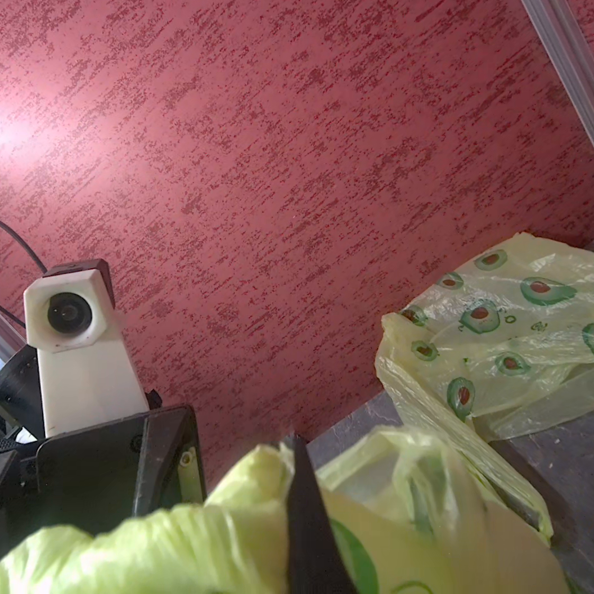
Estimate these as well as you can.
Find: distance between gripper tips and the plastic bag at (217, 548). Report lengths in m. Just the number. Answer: 0.040
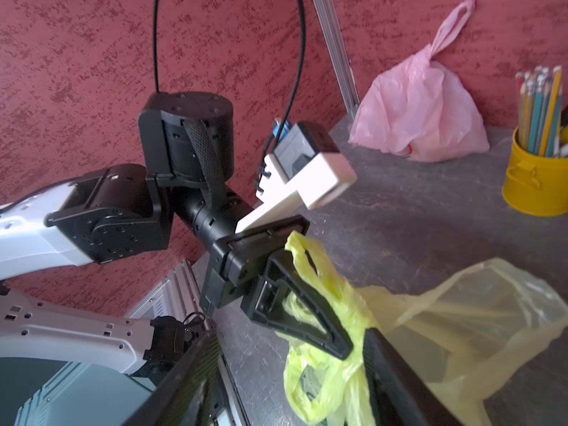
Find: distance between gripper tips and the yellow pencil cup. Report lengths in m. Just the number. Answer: 0.439
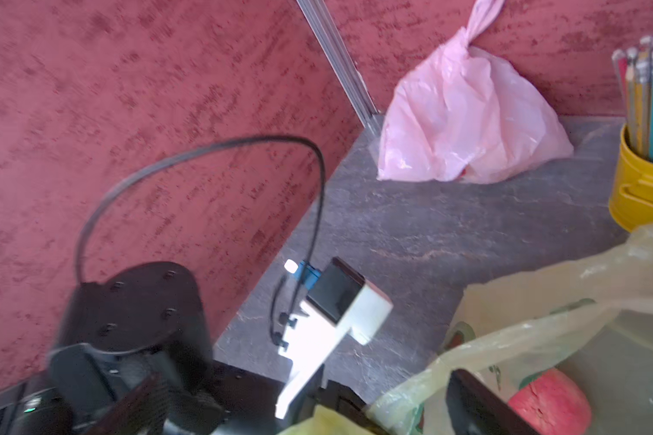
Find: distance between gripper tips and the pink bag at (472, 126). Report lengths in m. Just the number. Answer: 0.388
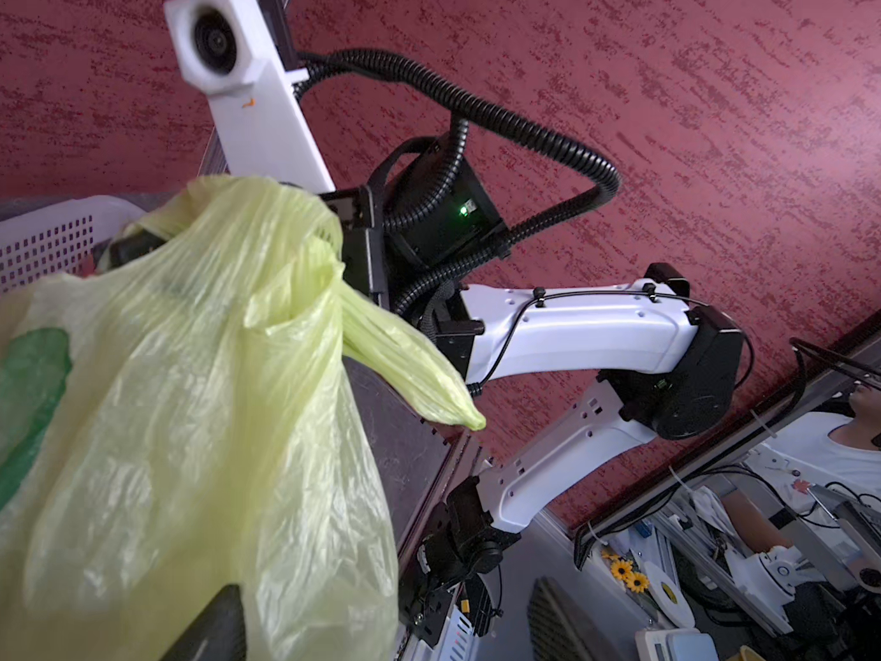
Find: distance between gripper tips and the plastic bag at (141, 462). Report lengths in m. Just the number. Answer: 0.062
